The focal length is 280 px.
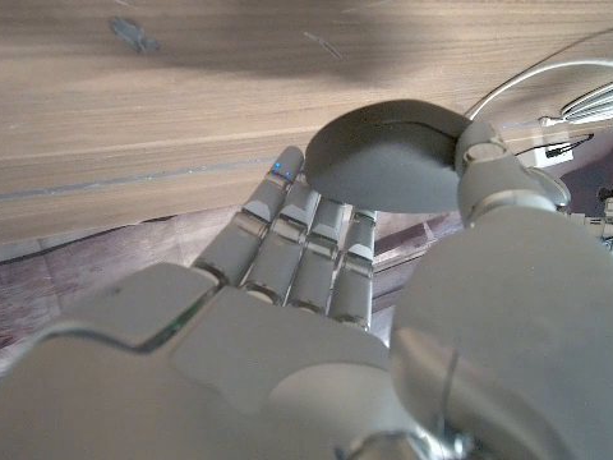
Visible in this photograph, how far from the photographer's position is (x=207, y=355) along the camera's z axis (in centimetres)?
6.0

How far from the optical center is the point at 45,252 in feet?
1.85

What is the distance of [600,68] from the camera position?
0.30m

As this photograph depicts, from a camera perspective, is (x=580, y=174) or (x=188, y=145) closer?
(x=188, y=145)

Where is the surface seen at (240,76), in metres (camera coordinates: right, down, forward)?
(-0.043, -0.094, 0.195)

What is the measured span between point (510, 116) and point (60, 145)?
53.4cm

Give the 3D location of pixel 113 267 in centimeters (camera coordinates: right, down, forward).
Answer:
(-36.9, 6.8, 56.8)

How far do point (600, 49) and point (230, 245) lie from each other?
387mm

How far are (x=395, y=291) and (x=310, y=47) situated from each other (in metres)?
0.55

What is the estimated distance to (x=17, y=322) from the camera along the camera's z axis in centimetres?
54.2

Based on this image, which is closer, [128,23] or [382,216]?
[128,23]

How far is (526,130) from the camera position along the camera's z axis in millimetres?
525

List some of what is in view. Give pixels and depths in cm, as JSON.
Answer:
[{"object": "case", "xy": [390, 161], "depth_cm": 11.4}]

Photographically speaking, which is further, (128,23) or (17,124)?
(17,124)

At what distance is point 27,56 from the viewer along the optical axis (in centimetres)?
14.9

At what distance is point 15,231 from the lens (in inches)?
17.84

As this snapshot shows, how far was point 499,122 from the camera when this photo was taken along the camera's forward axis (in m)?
0.43

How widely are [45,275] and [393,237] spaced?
708 mm
